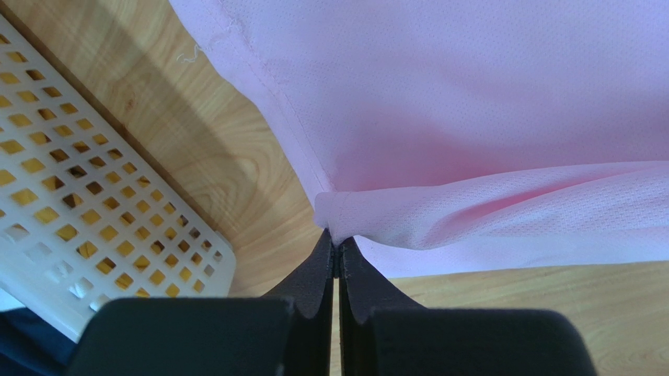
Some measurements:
In camera coordinates, the spot at pixel (350, 95) has a depth of 15 cm.
Between the spot at pixel (85, 294) and the spot at pixel (218, 217), the one lying at greater depth is the spot at pixel (218, 217).
Between the spot at pixel (312, 21) and the spot at pixel (112, 108), the lens is nearest to the spot at pixel (312, 21).
